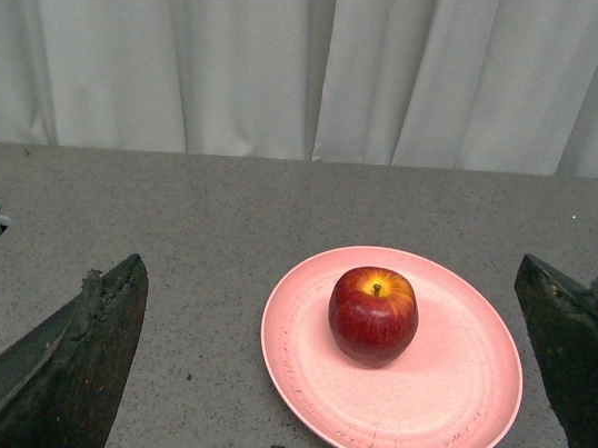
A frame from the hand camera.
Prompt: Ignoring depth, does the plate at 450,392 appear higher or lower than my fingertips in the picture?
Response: lower

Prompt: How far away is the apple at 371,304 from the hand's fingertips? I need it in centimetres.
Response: 28

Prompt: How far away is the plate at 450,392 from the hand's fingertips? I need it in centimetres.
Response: 34

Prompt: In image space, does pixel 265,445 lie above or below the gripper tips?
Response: below

